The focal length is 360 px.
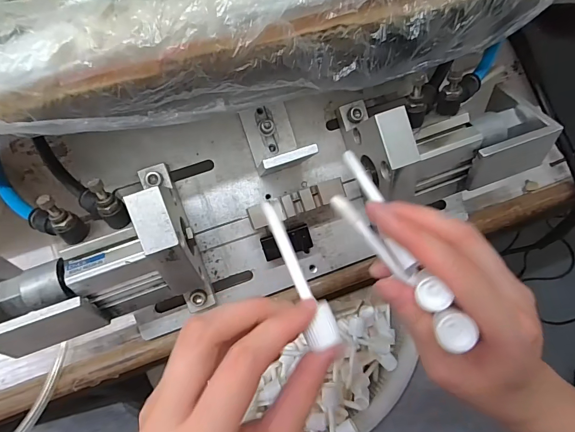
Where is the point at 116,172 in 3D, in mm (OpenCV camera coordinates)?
(-128, -32, 268)

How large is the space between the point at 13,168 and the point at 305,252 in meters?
0.27

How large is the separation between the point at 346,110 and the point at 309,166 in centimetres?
5.0

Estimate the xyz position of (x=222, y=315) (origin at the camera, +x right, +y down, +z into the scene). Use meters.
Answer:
(-0.029, 0.044, 0.158)

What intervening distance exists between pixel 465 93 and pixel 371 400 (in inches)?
14.62

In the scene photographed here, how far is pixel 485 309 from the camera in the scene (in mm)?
172

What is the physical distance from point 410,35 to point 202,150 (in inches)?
6.30

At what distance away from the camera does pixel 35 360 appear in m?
0.28

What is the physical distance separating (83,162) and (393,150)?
224 mm

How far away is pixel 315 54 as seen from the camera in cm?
19.5

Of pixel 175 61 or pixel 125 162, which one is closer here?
pixel 175 61

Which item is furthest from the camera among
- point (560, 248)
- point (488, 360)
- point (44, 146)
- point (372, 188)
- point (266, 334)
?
point (560, 248)

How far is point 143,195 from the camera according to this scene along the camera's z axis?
20.3 centimetres

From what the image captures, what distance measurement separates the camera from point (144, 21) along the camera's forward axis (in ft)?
0.53

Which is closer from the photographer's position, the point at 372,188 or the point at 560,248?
the point at 372,188

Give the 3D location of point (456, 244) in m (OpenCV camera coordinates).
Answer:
(0.085, 0.014, 0.183)

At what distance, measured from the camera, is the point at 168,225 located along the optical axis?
0.20 m

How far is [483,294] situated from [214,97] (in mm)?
177

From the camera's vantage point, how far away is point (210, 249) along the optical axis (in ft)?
0.91

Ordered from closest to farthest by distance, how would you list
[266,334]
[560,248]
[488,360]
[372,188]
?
[266,334]
[488,360]
[372,188]
[560,248]

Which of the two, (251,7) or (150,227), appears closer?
(251,7)

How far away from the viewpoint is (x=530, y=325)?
6.76 inches

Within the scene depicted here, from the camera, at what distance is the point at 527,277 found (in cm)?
115.2
